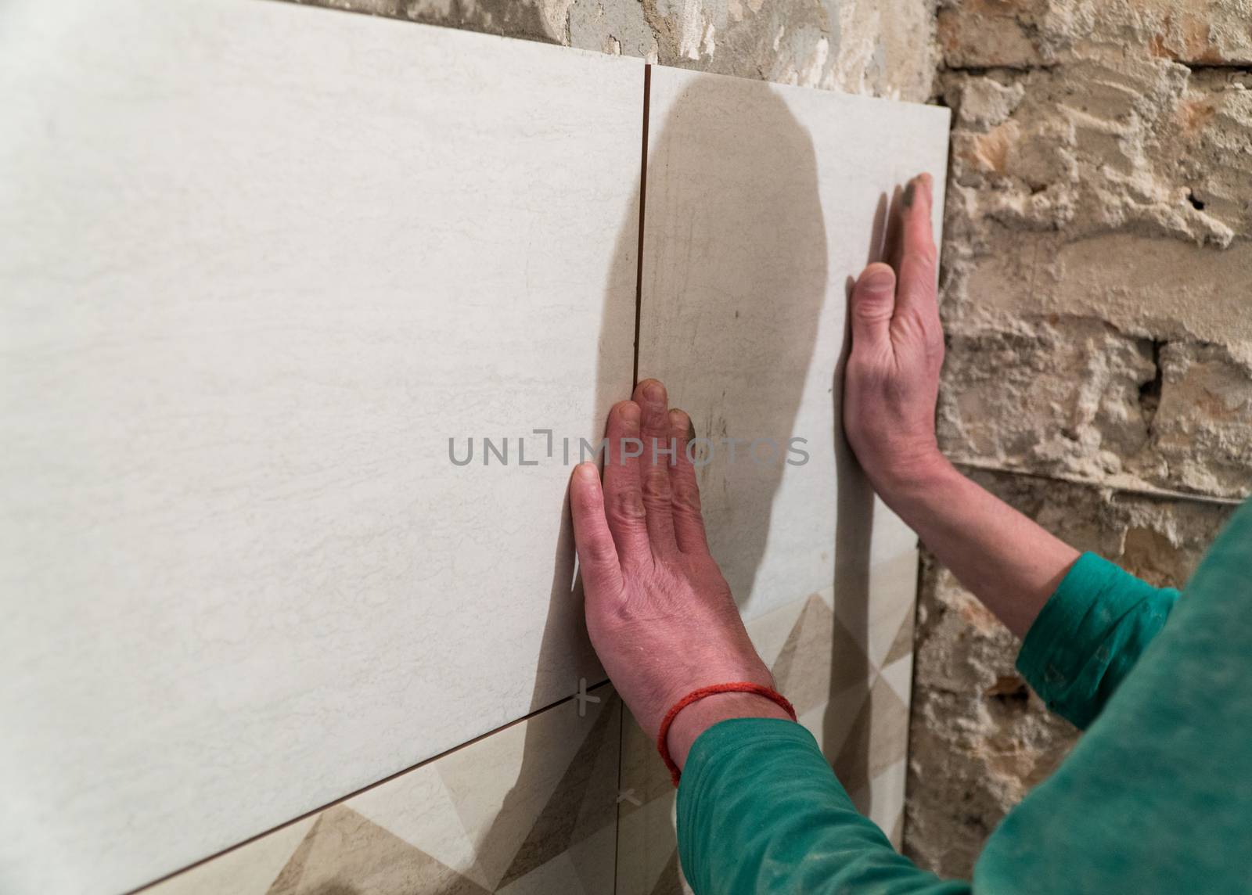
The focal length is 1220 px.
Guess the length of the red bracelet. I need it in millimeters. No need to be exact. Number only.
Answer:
64
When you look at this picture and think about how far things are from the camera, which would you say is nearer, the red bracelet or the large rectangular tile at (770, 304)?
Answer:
red bracelet
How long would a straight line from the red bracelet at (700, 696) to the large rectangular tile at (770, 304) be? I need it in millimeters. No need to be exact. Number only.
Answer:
236
